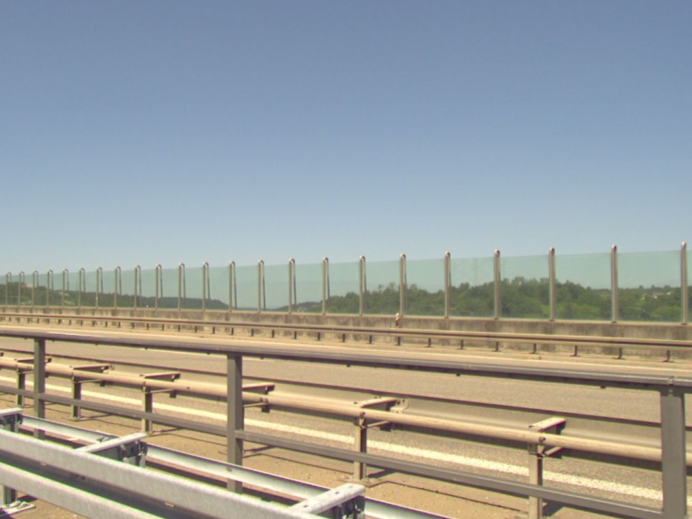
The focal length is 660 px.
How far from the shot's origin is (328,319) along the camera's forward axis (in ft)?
95.8

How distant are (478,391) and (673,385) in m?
4.99

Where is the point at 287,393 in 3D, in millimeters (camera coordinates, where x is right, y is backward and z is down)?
(-1013, -11285, 2237)

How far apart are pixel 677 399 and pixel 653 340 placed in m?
10.6

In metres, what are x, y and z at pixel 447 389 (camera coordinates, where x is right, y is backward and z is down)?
(1.84, -12.39, 2.34)

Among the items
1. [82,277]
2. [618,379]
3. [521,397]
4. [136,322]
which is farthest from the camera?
[82,277]

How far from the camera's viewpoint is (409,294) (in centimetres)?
2710

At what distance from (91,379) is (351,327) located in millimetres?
21765

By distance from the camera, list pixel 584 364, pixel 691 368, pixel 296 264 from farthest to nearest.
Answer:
pixel 296 264, pixel 584 364, pixel 691 368

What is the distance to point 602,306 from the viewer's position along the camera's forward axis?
902 inches

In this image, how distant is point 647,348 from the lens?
2075cm

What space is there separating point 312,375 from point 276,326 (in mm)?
16387

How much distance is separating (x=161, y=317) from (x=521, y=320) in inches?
791

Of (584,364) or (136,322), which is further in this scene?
(136,322)

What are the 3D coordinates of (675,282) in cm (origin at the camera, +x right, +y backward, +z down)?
(1012, -2171, 72)

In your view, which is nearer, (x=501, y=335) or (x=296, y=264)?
(x=501, y=335)

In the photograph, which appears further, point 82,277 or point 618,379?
point 82,277

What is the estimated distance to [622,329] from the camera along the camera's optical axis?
2236cm

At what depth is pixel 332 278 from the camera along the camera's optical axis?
2967 centimetres

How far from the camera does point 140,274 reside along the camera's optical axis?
37518 millimetres

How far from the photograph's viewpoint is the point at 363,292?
2834 cm

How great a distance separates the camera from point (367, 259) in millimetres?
28542

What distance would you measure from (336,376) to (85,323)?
2805 cm
